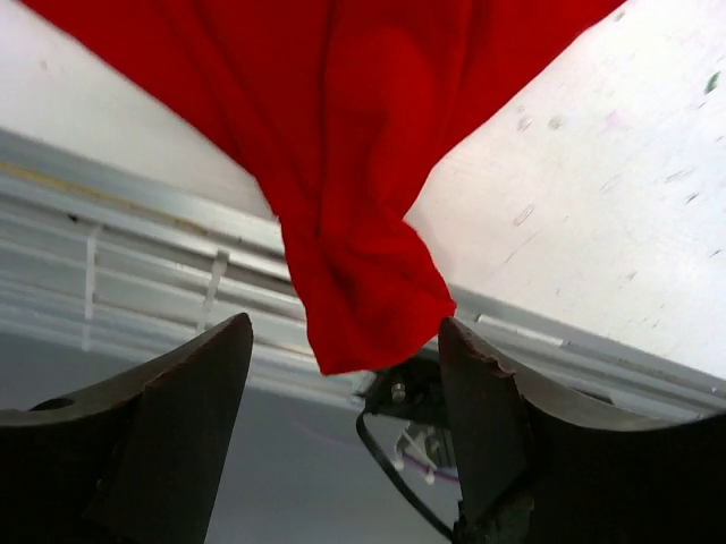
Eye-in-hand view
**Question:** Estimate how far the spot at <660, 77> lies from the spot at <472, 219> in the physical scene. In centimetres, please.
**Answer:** 10.7

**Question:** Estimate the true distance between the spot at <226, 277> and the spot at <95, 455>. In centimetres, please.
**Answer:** 20.1

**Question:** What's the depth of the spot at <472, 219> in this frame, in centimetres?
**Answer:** 24.5

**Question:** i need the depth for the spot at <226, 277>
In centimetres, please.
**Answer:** 25.9

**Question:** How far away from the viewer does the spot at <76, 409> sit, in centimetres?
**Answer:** 7.2

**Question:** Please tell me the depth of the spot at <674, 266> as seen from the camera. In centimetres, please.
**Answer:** 27.5

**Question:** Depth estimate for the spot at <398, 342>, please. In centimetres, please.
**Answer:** 22.3

